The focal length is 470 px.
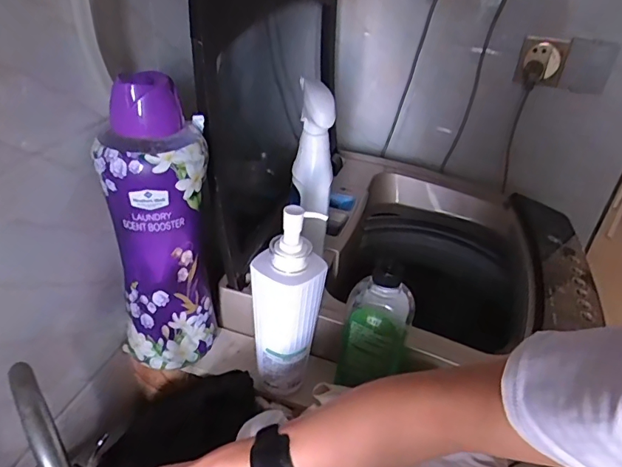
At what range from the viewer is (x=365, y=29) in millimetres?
1056

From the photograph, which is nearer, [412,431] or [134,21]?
[412,431]

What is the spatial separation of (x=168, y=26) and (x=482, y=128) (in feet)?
2.771

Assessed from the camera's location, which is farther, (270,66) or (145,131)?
(270,66)

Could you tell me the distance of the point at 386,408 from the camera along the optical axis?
0.366m

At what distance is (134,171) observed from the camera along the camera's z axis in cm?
43.6

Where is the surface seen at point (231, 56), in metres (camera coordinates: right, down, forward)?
(-0.174, -0.387, 1.024)

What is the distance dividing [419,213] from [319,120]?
54.6cm

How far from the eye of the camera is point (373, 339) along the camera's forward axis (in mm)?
514

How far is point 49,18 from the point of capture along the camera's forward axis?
1.342 ft

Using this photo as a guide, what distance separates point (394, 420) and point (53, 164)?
38.4cm

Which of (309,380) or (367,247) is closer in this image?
(309,380)

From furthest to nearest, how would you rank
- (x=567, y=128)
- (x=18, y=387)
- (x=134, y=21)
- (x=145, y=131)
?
(x=567, y=128) → (x=134, y=21) → (x=145, y=131) → (x=18, y=387)

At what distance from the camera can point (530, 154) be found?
124.2cm

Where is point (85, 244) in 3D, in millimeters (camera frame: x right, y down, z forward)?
(-250, 13, 519)

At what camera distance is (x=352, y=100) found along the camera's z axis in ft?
4.044

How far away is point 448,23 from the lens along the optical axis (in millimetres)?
950

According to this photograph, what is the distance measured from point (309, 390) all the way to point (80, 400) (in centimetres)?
28.3

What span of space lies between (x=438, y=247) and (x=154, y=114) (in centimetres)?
75.6

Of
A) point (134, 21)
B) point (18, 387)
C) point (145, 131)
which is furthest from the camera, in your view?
point (134, 21)

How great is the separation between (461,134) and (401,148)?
0.533 ft

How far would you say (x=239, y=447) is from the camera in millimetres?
409

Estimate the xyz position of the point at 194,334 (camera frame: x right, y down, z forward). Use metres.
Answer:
(-0.146, 0.126, 0.585)
